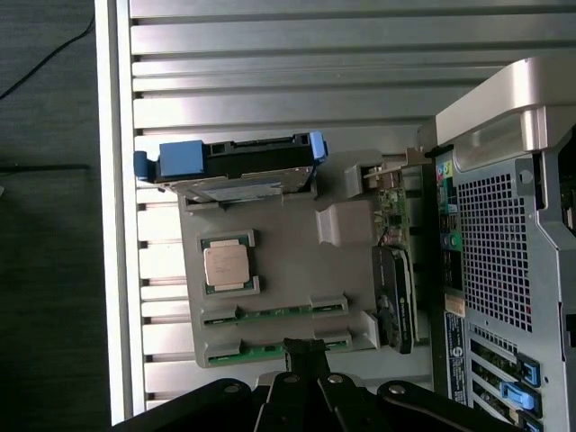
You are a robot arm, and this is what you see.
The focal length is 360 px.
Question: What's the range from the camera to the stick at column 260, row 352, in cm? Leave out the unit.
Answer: 34.9

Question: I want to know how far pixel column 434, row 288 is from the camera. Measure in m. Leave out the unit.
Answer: 0.368

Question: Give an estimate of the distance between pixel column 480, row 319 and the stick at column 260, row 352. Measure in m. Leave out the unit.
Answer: 0.202

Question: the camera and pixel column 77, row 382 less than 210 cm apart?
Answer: Yep.

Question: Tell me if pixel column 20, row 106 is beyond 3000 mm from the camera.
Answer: Nope.

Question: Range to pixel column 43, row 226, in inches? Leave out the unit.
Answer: 47.4

